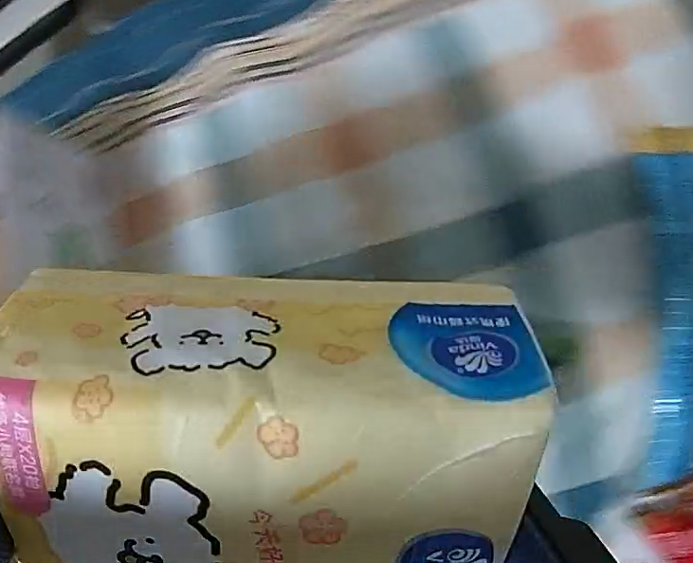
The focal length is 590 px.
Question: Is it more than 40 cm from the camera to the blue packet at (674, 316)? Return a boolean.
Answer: false

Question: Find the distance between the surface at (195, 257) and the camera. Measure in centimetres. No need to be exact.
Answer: roughly 31 cm

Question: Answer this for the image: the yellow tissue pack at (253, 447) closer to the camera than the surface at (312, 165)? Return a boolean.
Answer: true

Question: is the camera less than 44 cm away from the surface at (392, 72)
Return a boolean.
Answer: true

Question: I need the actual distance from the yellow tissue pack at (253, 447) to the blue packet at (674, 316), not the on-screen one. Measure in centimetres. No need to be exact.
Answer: roughly 23 cm

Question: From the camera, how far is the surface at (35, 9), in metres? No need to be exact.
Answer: roughly 0.83 m

